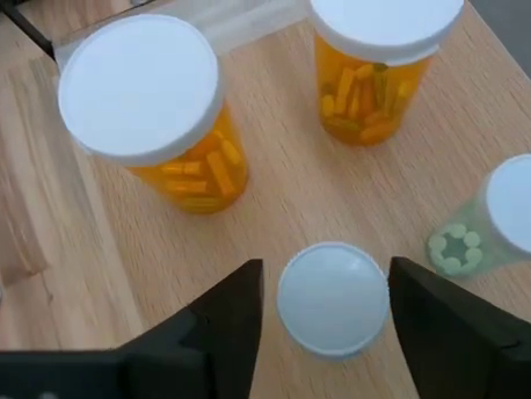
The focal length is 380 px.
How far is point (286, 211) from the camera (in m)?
0.153
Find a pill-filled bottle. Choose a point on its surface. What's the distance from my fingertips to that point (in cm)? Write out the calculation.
Where the fingertips would meet: at (331, 273), depth ≈ 10.9 cm
Pill-filled bottle: at (142, 102), depth ≈ 9.8 cm
Ahead = object depth - fingertip depth = 9.8 - 10.9 = -1.1 cm
Right of the fingertips ≈ -5.0 cm
Down from the fingertips ≈ -4.6 cm
Distance = sqrt(ahead^2 + right^2 + down^2) = sqrt((-1.1)^2 + (-5.0)^2 + (-4.6)^2) = 6.9 cm
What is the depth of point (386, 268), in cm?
14.5
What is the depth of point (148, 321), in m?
0.145
